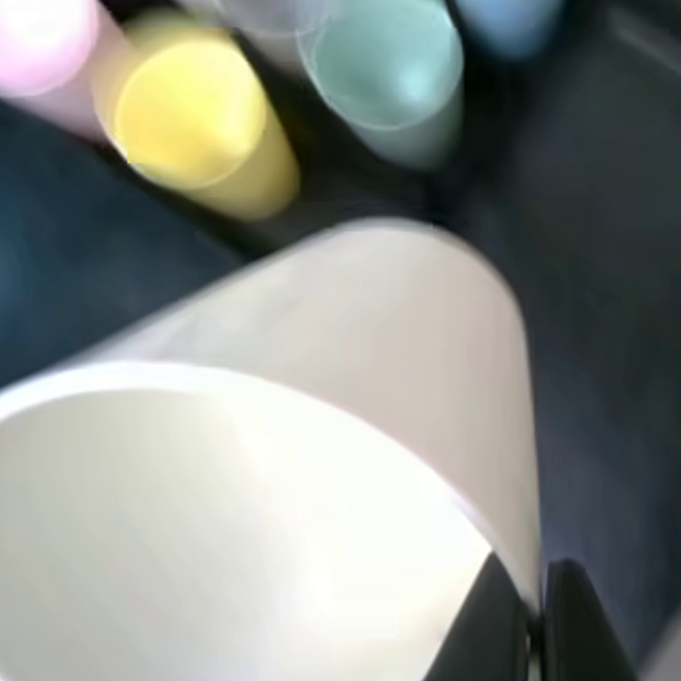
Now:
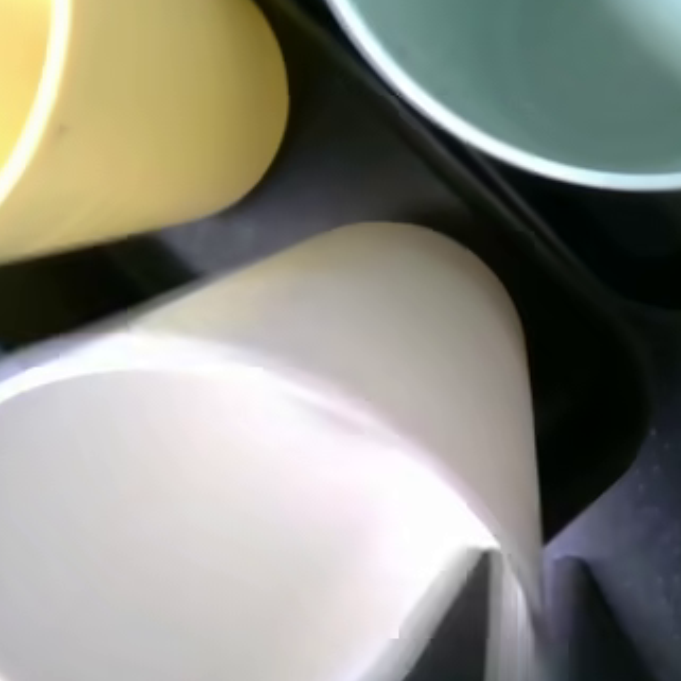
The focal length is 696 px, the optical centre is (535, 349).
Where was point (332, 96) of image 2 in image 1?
[283, 86]
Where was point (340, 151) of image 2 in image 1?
[289, 108]
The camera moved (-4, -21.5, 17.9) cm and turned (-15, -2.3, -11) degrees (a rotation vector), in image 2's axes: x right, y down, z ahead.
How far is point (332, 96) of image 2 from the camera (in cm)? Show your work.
Same point in image 1: (283, 86)
Lens distortion: small
Corrected for the turn = (283, 86) rotated by (15, 2.3, 11) degrees = (358, -195)
Shift in y = -195 − 96 = -291 px
Pixels from centre = -195 − 349 = -544 px
Depth = (focal length × move down − pixels from centre × move ahead) / shift = (696 × (-21.5) − (-544) × 17.9) / (-291) = (-14964 − (-9737.6)) / (-291) = -5226.4 / (-291) = 18.0 cm
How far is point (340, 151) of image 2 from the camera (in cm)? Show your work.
Same point in image 1: (289, 108)
Lens distortion: small
Corrected for the turn = (289, 108) rotated by (15, 2.3, 11) degrees = (362, -165)
Shift in y = -165 − 151 = -316 px
Pixels from centre = -165 − 349 = -514 px
Depth = (focal length × move down − pixels from centre × move ahead) / shift = (696 × (-21.5) − (-514) × 17.9) / (-316) = (-14964 − (-9200.6)) / (-316) = -5763.4 / (-316) = 18.2 cm
